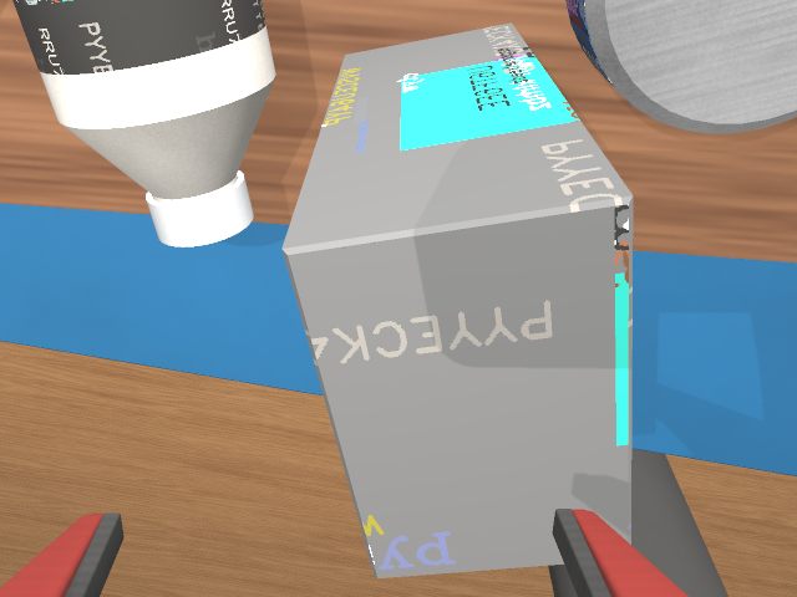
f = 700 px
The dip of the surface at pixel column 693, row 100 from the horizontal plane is 0°.
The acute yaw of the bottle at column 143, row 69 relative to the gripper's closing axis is 81°.
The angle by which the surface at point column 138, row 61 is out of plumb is 79°.
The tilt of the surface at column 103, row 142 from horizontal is 41°.
